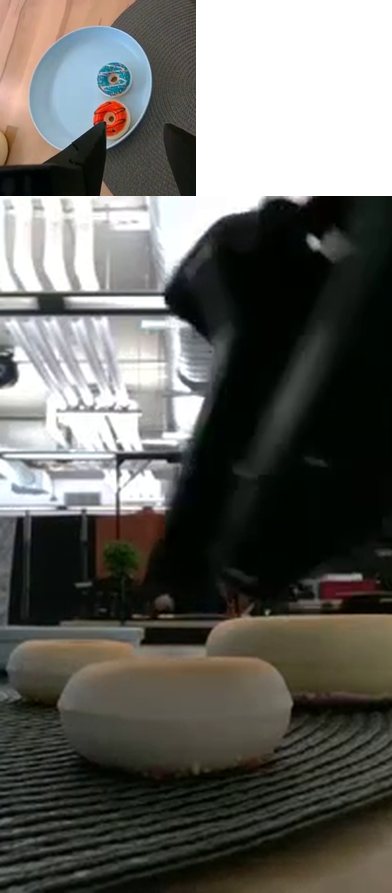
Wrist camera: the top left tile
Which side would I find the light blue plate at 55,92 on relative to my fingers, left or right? Left.
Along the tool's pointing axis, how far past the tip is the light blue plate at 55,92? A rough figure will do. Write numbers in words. One hundred sixty-four millimetres.
